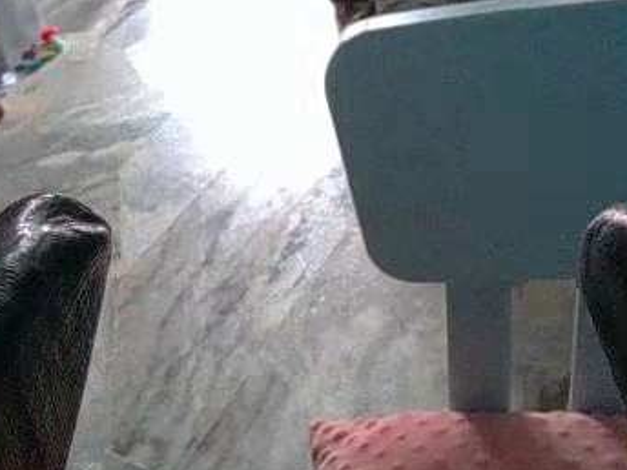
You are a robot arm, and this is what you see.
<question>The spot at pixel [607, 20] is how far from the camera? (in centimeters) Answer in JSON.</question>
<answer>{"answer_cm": 41}</answer>
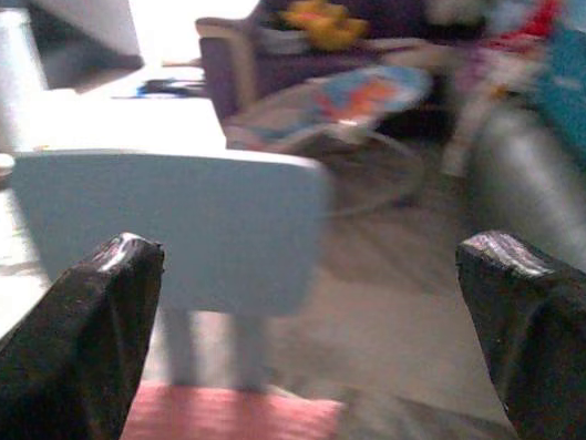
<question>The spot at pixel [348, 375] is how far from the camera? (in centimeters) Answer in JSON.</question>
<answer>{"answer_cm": 96}</answer>
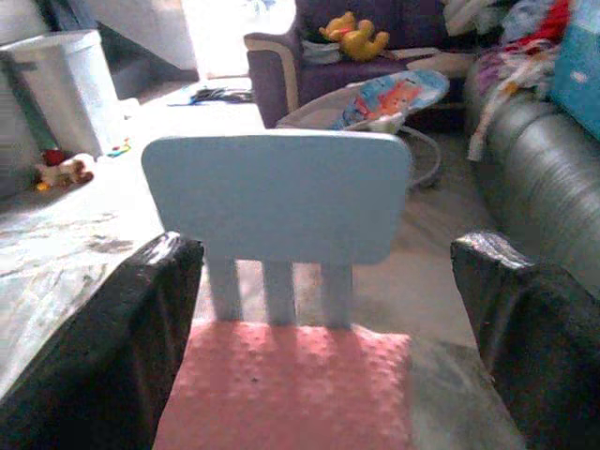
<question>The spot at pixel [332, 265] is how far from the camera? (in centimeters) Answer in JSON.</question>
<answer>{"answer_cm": 54}</answer>
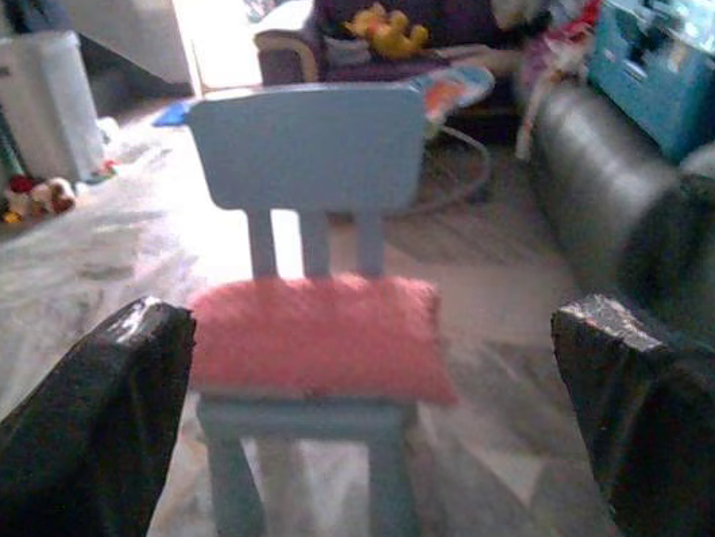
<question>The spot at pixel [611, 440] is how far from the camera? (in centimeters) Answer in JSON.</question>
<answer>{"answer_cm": 8}</answer>
